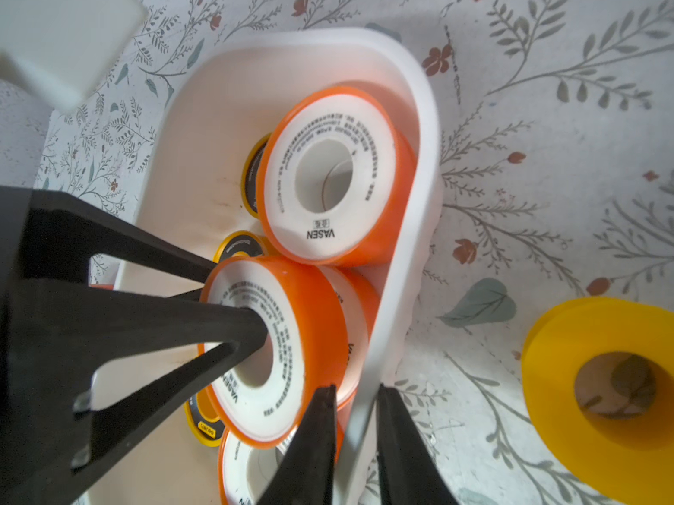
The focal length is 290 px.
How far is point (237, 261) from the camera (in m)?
0.121
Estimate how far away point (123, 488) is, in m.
0.159
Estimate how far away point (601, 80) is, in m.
0.125
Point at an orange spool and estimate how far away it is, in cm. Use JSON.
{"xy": [339, 158], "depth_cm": 13.2}
